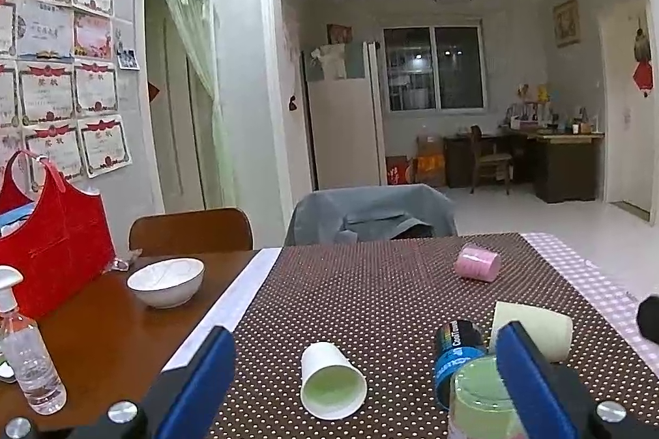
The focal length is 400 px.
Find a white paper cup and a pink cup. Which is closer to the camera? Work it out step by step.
White paper cup: pixel (333, 392), depth ≈ 42.7 cm
Pink cup: pixel (474, 262), depth ≈ 71.3 cm
Depths: 42.7 < 71.3
Answer: white paper cup
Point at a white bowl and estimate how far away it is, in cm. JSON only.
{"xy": [177, 289], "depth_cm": 69.5}
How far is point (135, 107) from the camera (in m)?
1.431
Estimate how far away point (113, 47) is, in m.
1.240
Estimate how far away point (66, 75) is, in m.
0.977
